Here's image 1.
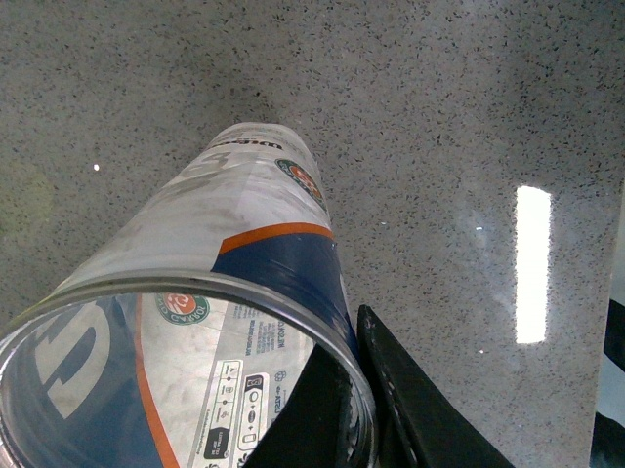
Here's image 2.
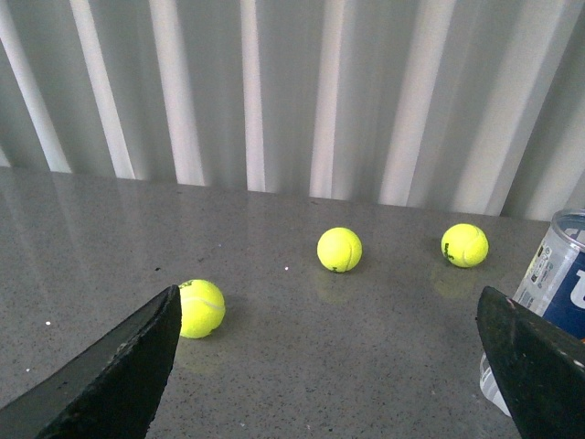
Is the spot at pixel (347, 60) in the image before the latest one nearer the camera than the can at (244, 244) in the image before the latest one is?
No
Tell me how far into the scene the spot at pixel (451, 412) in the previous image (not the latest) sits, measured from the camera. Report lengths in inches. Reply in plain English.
The photo places the spot at pixel (451, 412) in the previous image (not the latest) at a depth of 2.5 in.
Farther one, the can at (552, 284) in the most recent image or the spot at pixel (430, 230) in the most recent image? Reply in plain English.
Between the can at (552, 284) in the most recent image and the spot at pixel (430, 230) in the most recent image, the one lying at greater depth is the spot at pixel (430, 230) in the most recent image.
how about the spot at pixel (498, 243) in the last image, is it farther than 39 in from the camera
No
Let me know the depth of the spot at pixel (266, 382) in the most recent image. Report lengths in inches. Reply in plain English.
Relative to the camera, the spot at pixel (266, 382) in the most recent image sits at a depth of 15.2 in.
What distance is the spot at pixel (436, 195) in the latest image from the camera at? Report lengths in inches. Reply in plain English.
From the lens, the spot at pixel (436, 195) in the latest image is about 29.5 in away.
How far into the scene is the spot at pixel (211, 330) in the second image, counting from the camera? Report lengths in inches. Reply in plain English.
The range from the camera to the spot at pixel (211, 330) in the second image is 17.2 in.
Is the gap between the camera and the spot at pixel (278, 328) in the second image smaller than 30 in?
Yes
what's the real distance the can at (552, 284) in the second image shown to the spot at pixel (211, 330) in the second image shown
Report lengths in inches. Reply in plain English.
The Euclidean distance from the can at (552, 284) in the second image shown to the spot at pixel (211, 330) in the second image shown measures 13.7 in.
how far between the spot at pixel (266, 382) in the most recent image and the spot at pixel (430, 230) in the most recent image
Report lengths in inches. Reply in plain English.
The distance separating the spot at pixel (266, 382) in the most recent image and the spot at pixel (430, 230) in the most recent image is roughly 17.6 in.
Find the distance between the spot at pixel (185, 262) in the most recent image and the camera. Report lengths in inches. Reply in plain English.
Seen from the camera, the spot at pixel (185, 262) in the most recent image lies at a depth of 22.0 in.
